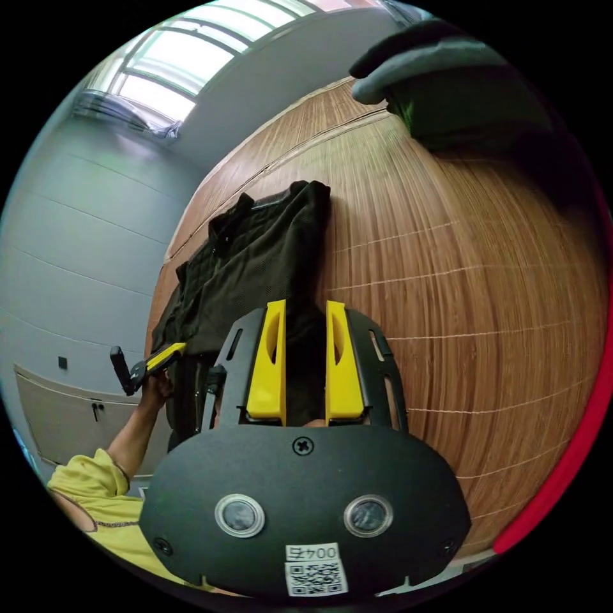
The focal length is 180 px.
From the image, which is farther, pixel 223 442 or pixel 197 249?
pixel 197 249

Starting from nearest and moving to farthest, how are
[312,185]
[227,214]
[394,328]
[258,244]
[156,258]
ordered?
[394,328]
[312,185]
[258,244]
[227,214]
[156,258]

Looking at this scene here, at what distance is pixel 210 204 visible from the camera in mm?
643

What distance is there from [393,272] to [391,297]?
1.10 inches

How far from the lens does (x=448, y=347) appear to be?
132 millimetres

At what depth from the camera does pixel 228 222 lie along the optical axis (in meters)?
0.375

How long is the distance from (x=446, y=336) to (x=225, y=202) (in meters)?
0.701

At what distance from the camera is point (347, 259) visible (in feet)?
0.716

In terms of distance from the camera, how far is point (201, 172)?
1.489m

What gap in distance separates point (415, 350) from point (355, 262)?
0.407 feet

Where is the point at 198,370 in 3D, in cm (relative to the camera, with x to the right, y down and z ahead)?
(-24.7, 12.8, 34.4)

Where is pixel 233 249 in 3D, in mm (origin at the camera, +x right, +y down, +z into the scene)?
(-171, -146, 368)

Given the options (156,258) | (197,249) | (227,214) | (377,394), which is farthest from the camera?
(156,258)

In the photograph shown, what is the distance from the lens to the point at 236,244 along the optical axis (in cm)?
36.3

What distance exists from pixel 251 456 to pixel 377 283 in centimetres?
19.1

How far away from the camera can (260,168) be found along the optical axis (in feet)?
1.464

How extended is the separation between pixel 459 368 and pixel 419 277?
0.098 m

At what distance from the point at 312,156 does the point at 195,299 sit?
1.496ft

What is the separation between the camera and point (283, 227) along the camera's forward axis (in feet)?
0.895

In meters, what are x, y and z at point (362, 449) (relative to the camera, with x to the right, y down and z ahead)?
(0.016, 0.041, 0.043)

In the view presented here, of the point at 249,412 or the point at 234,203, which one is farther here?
the point at 234,203

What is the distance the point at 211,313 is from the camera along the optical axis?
1.170ft
